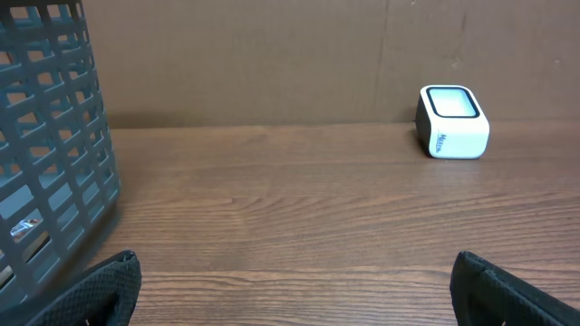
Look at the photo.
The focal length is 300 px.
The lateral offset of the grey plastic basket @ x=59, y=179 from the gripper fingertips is 217 mm to the left.
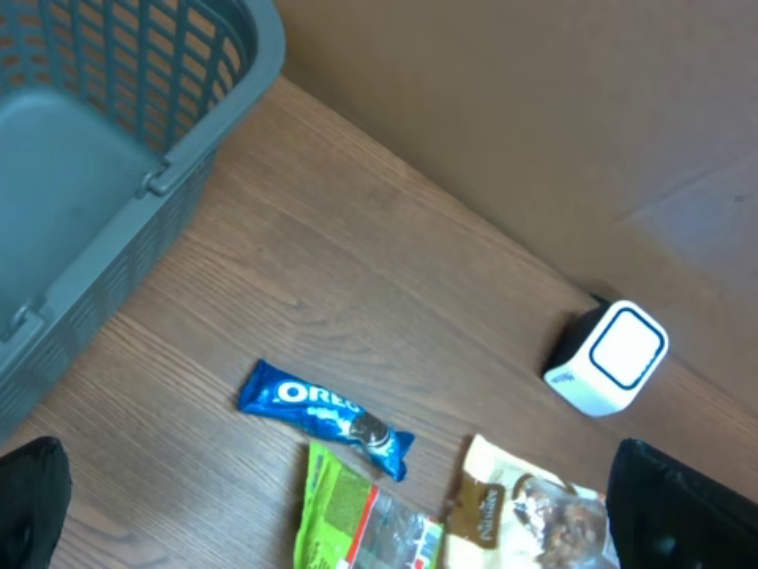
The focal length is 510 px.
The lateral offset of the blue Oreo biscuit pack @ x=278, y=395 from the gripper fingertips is 56 mm to the left.
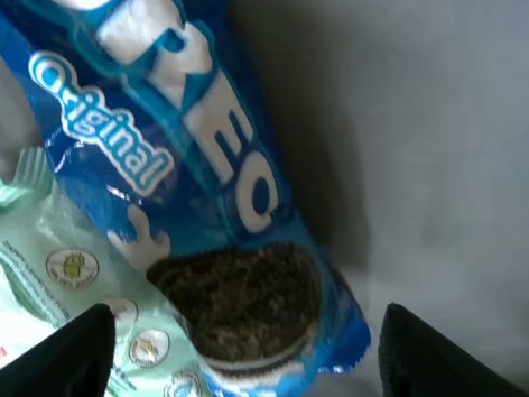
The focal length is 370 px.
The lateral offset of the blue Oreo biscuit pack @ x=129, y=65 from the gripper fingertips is 25 mm to the left.
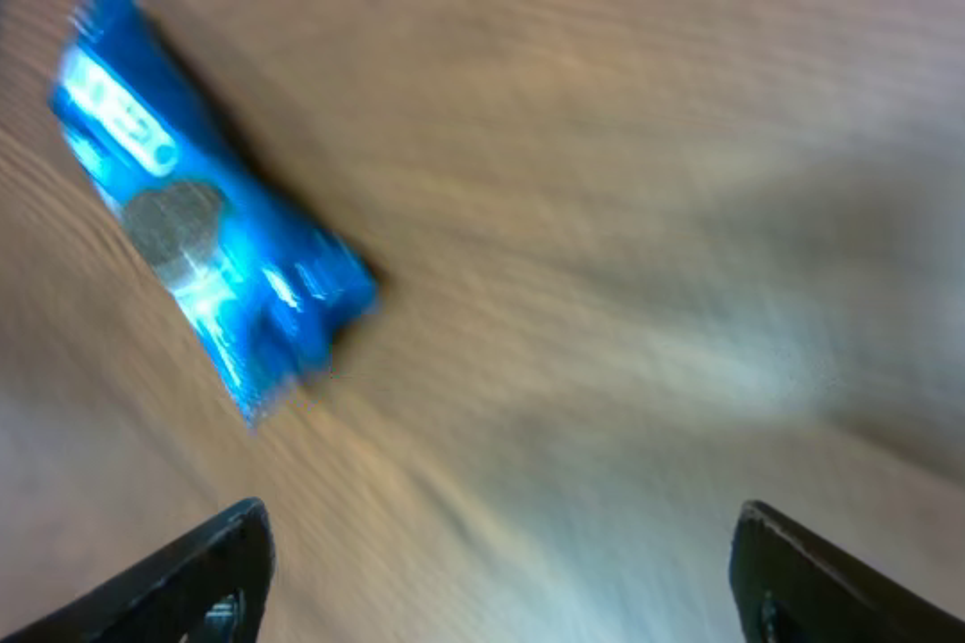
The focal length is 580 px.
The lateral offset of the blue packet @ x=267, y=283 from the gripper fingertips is 64 mm to the left.
